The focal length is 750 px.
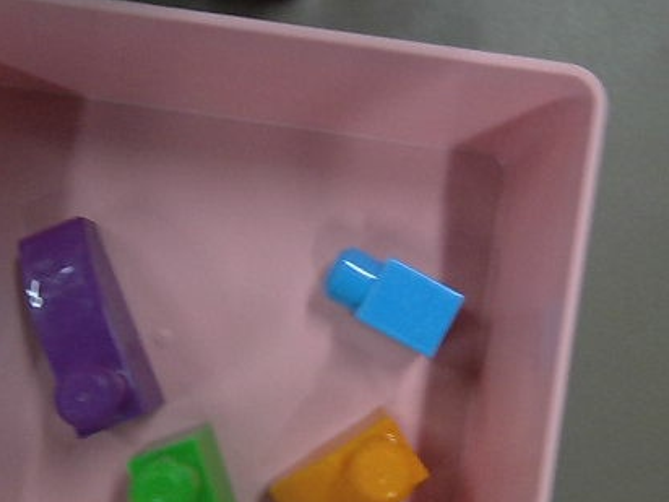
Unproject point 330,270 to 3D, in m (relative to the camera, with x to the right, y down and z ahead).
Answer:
(-0.002, 0.009, 0.361)

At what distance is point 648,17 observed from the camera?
0.377 m

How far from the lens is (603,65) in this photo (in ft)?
1.228

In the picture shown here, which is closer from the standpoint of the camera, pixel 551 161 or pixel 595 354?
pixel 551 161

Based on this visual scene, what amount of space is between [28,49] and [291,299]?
0.158 metres

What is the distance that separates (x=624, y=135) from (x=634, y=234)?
0.049m

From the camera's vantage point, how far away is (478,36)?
375mm

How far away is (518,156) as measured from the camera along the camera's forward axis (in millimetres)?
349

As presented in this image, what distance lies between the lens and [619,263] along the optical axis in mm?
364

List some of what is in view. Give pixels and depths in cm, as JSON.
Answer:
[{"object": "box wall", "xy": [546, 382], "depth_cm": 26.5}]

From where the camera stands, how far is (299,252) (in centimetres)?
36.2

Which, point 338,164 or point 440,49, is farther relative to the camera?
point 338,164

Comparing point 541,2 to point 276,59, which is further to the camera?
point 541,2

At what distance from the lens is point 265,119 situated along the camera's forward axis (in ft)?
1.194

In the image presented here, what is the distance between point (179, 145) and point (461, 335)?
16.5 centimetres

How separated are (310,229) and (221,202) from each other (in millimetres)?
45

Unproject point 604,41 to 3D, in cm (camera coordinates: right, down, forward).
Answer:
(13.4, -10.4, 37.5)

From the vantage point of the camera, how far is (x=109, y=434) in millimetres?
352
